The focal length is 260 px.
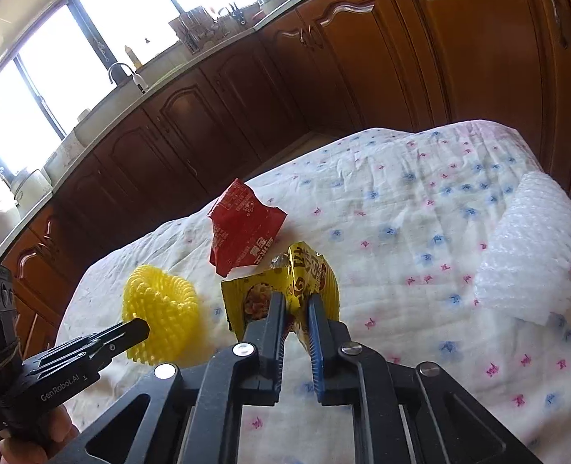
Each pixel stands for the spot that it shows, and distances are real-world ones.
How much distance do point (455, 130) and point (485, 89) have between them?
415 millimetres

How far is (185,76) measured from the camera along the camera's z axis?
105.7cm

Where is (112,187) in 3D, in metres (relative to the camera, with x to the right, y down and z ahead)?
(-0.932, -0.239, 1.148)

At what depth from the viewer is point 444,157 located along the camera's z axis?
0.20 m

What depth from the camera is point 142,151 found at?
45.08 inches

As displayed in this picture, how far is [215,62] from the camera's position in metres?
1.08

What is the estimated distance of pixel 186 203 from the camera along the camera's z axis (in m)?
1.36

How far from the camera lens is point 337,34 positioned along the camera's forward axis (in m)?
0.68

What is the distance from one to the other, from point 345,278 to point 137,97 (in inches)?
71.23

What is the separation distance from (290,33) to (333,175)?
1000mm

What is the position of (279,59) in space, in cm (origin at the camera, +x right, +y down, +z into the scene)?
(-3.9, -88.9, 111.0)

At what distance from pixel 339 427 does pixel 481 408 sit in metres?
0.09

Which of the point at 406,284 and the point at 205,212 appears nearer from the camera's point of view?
the point at 406,284

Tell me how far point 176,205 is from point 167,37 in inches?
47.07

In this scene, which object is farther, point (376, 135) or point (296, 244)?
point (376, 135)

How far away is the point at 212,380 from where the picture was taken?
0.06 meters

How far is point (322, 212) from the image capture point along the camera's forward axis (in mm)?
232

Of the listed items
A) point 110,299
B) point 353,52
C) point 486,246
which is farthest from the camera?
point 353,52

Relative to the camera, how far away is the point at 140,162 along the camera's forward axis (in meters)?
1.16

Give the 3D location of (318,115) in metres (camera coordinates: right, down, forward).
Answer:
(0.167, -0.602, 1.228)

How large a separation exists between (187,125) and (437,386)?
1.39m

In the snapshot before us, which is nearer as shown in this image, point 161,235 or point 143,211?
point 161,235

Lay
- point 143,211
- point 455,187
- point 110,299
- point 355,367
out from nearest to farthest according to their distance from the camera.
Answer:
point 355,367
point 455,187
point 110,299
point 143,211
